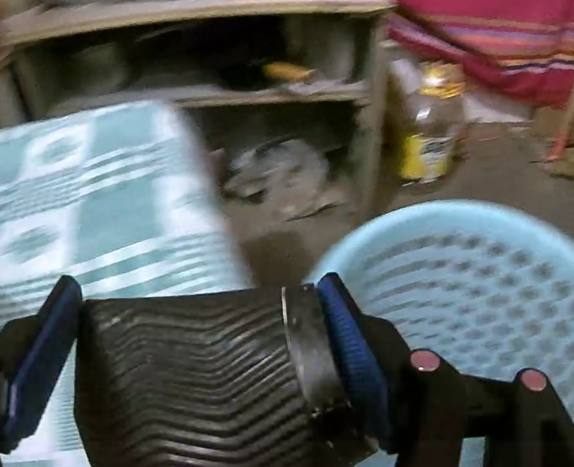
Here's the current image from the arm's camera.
the spot at pixel (172, 238) observed depth (millimetres) ... 307
depth reading for the bottle (millimetres) ... 1025
black ribbed paper cup (x, y) ... (202, 406)
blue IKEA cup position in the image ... not in the image
the spot at pixel (148, 415) distance from the spot at pixel (357, 108) (millimetres) ... 832
extra depth of the spot at pixel (305, 86) over the light blue perforated basket near (495, 292) (millimetres) ... 472
